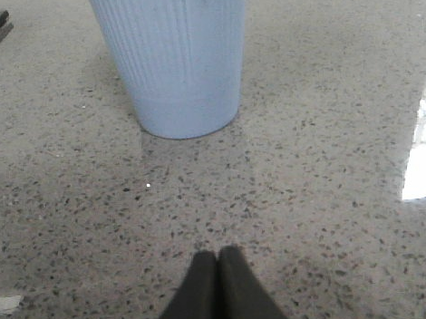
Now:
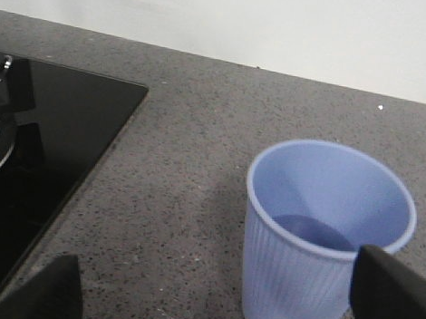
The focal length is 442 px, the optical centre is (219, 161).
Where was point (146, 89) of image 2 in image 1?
[4, 11]
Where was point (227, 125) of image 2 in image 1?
hidden
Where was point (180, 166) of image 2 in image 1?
[54, 53]
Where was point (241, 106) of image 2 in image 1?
hidden
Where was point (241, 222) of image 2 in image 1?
hidden
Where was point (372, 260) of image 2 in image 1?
on the gripper
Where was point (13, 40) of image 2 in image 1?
out of view
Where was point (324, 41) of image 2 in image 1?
out of view
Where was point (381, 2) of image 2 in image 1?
out of view
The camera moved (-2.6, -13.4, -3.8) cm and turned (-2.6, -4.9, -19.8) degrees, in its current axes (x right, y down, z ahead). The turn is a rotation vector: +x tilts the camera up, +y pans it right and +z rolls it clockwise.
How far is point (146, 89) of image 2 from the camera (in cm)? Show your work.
Match in image 1: (4, 11)
Lens distortion: small
Corrected for the turn = (4, 11) rotated by (2.6, 4.9, 19.8) degrees = (110, -64)
Parallax in y = -64 − 89 = -153 px
Pixels from centre = -64 − 161 = -225 px
Depth = (focal length × move down − pixels from centre × move ahead) / parallax = (442 × (-13.4) − (-225) × (-3.8)) / (-153) = (-5922.8 − 855) / (-153) = -6777.8 / (-153) = 44.3 cm
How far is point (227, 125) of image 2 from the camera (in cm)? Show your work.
Match in image 1: hidden, so can't triangulate
Depth ≈ 43.4 cm
